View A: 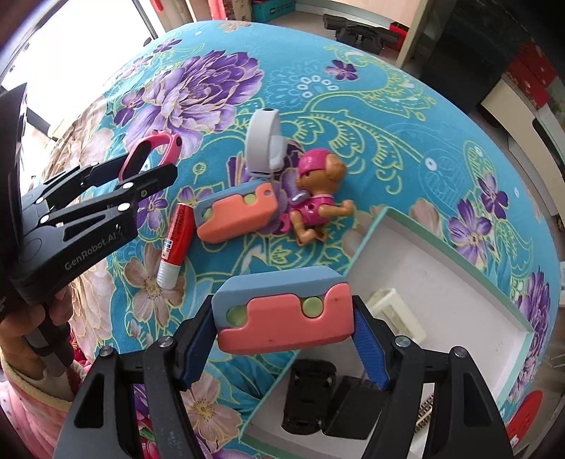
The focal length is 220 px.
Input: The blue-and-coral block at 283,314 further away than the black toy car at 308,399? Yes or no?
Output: no
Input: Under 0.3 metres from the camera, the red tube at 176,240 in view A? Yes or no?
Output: yes
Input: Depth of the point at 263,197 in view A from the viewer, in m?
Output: 0.171 metres
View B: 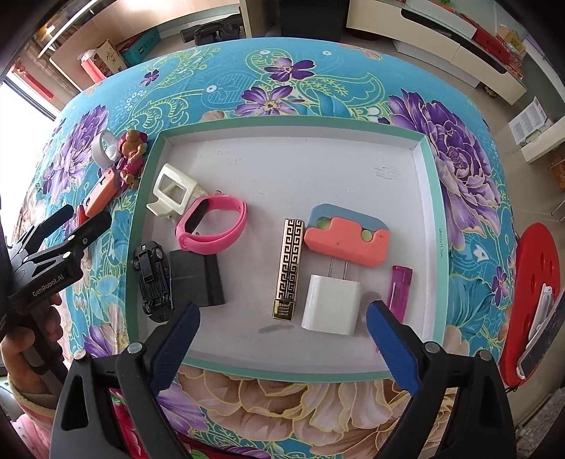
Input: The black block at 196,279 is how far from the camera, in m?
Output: 0.164 metres
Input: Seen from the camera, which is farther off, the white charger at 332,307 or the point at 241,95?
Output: the point at 241,95
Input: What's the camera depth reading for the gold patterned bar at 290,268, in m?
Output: 0.167 metres
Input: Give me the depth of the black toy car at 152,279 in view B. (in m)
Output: 0.171 metres
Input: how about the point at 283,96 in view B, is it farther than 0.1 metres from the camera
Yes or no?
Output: yes
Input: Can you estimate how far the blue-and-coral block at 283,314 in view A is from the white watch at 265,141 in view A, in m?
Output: 0.126 metres
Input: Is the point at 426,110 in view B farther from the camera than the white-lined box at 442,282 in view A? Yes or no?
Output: yes
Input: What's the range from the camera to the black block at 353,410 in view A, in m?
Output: 0.124 metres
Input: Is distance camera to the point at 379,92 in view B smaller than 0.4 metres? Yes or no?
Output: yes
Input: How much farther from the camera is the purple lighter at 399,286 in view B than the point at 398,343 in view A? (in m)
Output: 0.097 metres
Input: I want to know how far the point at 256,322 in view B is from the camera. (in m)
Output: 0.182 metres
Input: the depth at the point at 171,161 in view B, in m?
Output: 0.217 metres
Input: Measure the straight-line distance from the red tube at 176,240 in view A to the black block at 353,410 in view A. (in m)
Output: 0.200 metres
